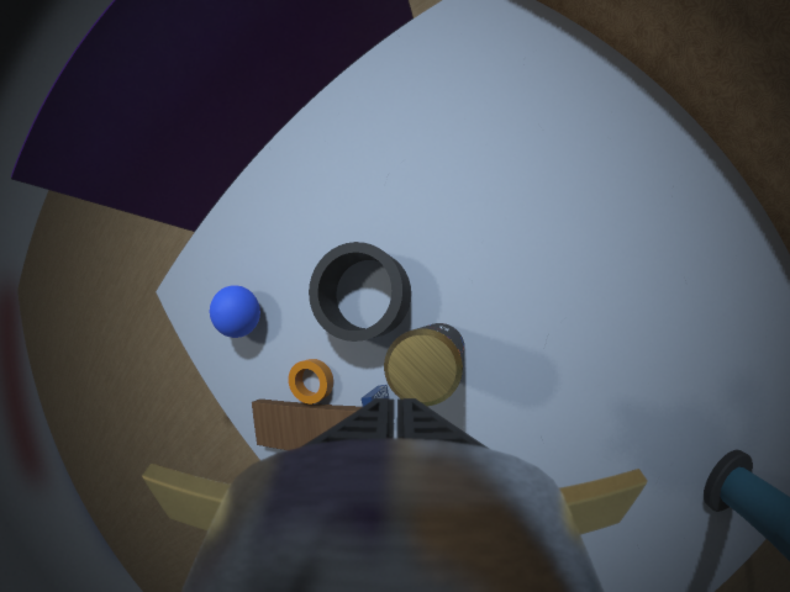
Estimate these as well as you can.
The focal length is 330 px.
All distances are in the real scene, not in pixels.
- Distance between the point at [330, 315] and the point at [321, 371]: 67 mm
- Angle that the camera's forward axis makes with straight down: 13°
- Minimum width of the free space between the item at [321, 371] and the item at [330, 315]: 47 mm
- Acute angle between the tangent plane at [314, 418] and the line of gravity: 90°
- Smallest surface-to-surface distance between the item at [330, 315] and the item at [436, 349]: 23 mm
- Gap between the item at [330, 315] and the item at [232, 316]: 82 mm
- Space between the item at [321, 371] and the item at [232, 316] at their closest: 67 mm
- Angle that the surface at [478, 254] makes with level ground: 0°
